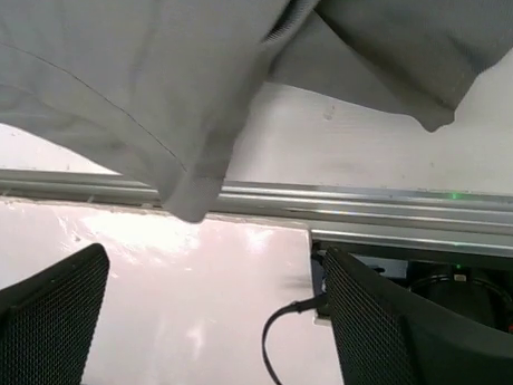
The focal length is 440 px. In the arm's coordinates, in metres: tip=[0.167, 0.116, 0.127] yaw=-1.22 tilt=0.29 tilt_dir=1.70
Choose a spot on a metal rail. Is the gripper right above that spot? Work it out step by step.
Metal rail: pixel (466, 223)
Spot straight below the gripper: (282, 85)
Error right in the image ≈ 0.123 m
Error up in the image ≈ -0.084 m
Image right, in the arm's axes = (cos(yaw), sin(yaw)) = (cos(-1.22), sin(-1.22)) = (0.344, -0.939)
Image up, in the arm's axes = (-sin(yaw), cos(yaw)) = (0.939, 0.344)
Move = error right × image right + error up × image up = 0.123 × (0.344, -0.939) + (-0.084) × (0.939, 0.344) = (-0.037, -0.144) m
Target = tip + move = (0.167, 0.116) + (-0.037, -0.144) = (0.130, -0.028) m
Distance to move = √((-0.037)² + (-0.144)²) = 0.149 m
Lined up (within 0.02 m)? 0.149 ≥ 0.02, so no
